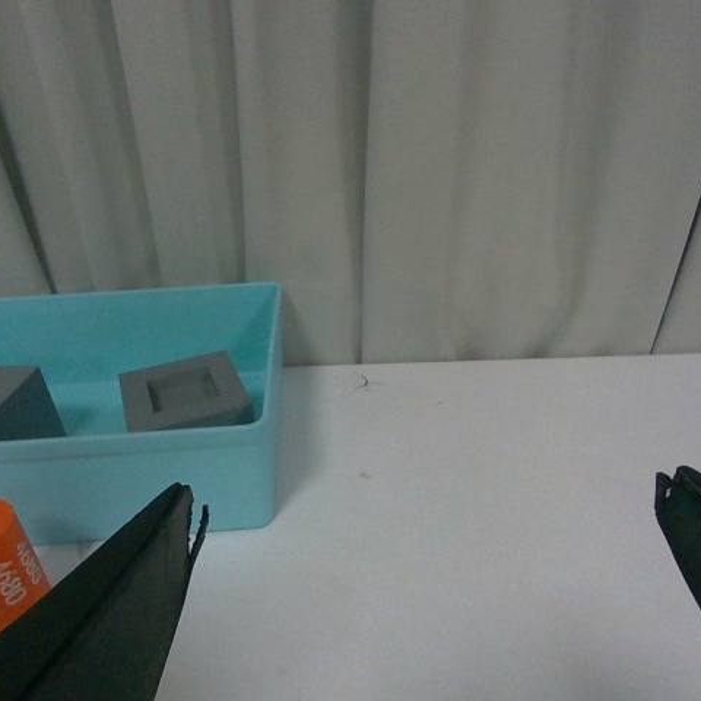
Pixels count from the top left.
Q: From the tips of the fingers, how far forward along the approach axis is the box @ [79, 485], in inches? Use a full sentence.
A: In the pointing direction, the distance still to close between the jaws and the box @ [79, 485] is 8.8 in.
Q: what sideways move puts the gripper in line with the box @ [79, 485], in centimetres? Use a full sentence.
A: Measured sideways from the fingers, the position of the box @ [79, 485] is 19.9 cm to the left.
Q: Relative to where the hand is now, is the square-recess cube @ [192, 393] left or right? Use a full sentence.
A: With respect to the fingers, the square-recess cube @ [192, 393] is located on the left.
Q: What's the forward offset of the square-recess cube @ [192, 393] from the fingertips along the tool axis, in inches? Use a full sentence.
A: The forward offset of the square-recess cube @ [192, 393] from the gripper's fingertips along the gripper's axis is 12.3 in.
